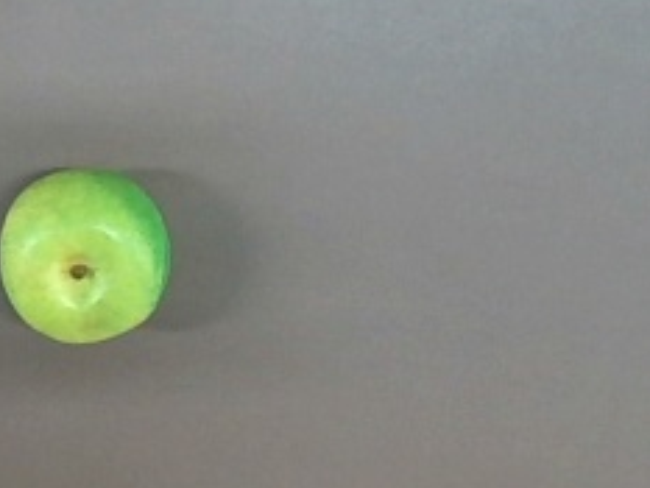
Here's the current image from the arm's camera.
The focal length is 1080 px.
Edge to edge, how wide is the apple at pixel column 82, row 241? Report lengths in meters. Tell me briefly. I'd say 0.076 metres.
